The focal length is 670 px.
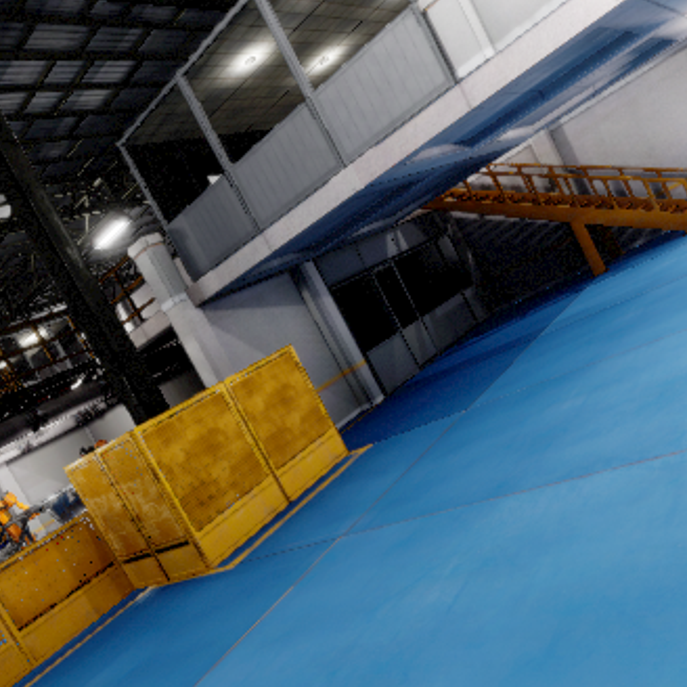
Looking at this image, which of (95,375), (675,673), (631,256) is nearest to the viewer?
(675,673)

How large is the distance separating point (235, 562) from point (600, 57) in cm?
988

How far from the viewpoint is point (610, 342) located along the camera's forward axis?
10.4 meters

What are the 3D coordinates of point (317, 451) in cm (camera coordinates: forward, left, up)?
(1158, 50, -194)

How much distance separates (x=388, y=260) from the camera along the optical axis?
63.2 feet

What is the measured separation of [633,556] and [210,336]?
10.2 m

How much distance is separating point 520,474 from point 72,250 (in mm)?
6924

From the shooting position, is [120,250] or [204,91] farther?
[120,250]

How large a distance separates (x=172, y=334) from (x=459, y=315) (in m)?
9.03

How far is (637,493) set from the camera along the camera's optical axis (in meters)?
5.13

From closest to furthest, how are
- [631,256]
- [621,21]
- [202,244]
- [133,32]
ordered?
[621,21]
[202,244]
[133,32]
[631,256]

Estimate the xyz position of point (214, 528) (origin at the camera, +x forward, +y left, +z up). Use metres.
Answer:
(9.24, 1.88, -2.70)

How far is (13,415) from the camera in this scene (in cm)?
1283

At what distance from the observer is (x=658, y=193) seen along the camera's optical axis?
65.4 feet

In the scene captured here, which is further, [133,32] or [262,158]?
[133,32]

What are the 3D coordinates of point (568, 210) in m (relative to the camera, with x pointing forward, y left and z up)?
(18.71, -5.64, 3.22)

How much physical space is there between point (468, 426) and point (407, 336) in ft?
29.1

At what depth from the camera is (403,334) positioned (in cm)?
1835

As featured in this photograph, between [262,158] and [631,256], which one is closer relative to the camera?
[262,158]

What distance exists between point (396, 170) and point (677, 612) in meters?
8.66

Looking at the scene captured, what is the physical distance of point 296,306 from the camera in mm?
16079

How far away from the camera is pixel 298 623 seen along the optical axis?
224 inches

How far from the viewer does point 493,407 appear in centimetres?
1008
